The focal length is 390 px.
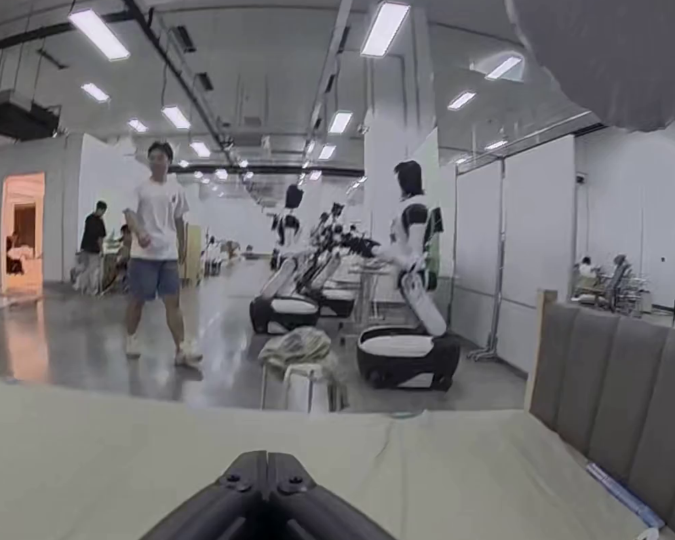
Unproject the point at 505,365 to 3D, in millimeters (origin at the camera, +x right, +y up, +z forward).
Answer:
(1536, -826, 3252)

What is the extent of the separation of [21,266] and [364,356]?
7350 mm

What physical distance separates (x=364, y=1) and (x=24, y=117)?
6246mm

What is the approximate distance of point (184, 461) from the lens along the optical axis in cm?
71.0

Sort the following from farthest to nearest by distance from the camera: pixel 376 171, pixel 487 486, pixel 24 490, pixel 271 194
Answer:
pixel 271 194
pixel 376 171
pixel 487 486
pixel 24 490

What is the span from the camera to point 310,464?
77.0 cm

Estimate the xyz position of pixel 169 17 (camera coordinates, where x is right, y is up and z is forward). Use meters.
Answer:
(-2.795, 4.699, 5.634)

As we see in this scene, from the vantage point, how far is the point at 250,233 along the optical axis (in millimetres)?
7845

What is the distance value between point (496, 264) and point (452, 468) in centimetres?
298.7

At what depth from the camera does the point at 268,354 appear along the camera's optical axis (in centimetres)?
163.5

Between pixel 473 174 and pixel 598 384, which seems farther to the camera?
pixel 473 174

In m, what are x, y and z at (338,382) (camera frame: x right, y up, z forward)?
(0.015, -0.487, 1.635)

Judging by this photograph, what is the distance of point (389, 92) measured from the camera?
243.15 inches

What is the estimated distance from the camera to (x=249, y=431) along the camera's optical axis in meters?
0.906

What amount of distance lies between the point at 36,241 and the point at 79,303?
2496 millimetres

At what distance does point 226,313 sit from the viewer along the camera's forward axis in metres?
5.096

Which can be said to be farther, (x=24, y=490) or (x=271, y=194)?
(x=271, y=194)

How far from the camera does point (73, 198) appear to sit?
19.878 feet

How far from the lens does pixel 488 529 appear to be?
55.9 cm

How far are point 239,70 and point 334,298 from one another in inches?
229.69

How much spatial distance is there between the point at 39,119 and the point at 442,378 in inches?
294.49

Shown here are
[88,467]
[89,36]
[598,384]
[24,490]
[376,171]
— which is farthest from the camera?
[376,171]

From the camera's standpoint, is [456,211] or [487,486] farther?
[456,211]
